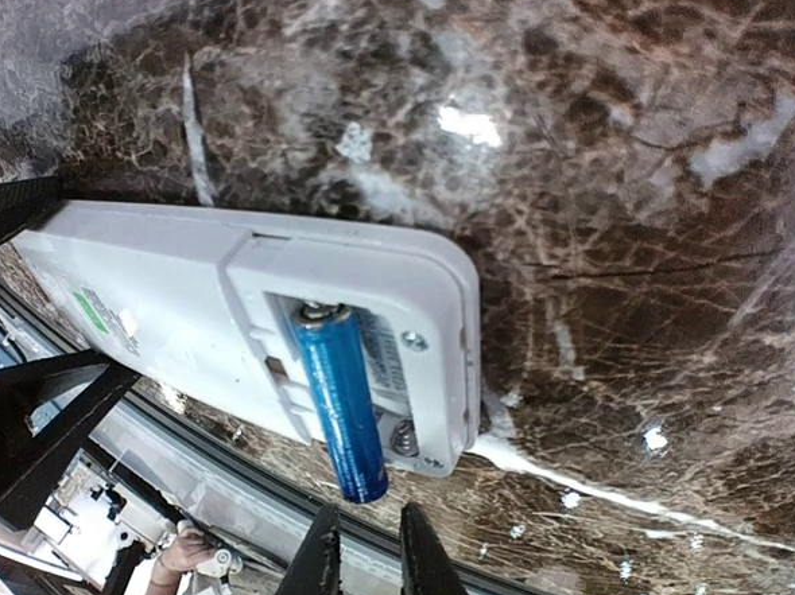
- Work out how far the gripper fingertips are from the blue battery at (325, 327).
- Around 0.052 m.
